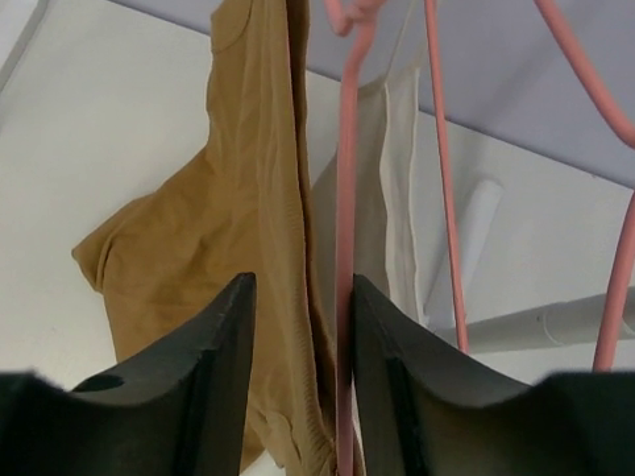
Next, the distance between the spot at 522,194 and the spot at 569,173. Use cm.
6.6 centimeters.
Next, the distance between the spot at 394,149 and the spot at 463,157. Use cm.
30.4 centimeters.
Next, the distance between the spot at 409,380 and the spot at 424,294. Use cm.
47.6 centimeters.
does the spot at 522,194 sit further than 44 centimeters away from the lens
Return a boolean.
True
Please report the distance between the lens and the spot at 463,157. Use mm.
572 millimeters.
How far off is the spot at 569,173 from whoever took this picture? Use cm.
58.5 centimeters.
